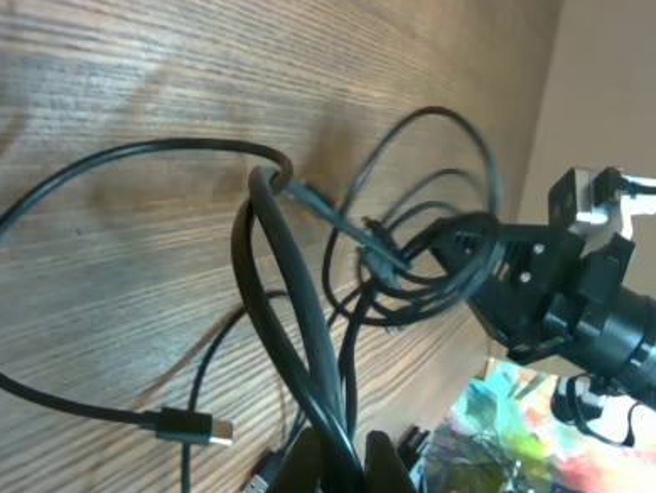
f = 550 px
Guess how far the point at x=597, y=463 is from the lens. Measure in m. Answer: 2.172 m
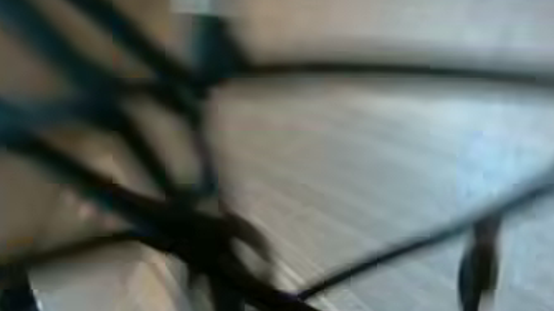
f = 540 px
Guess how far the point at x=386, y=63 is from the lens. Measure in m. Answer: 0.402 m
